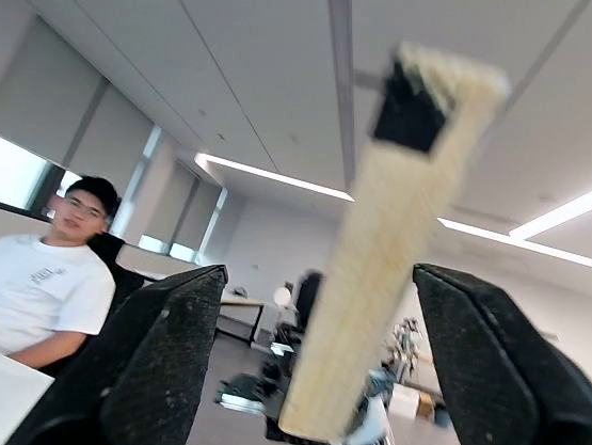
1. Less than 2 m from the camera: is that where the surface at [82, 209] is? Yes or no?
yes
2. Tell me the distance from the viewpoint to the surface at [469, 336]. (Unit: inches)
2.5
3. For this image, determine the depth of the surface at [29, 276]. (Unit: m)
1.169
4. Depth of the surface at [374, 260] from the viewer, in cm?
11.2
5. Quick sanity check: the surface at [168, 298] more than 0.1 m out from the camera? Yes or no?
no
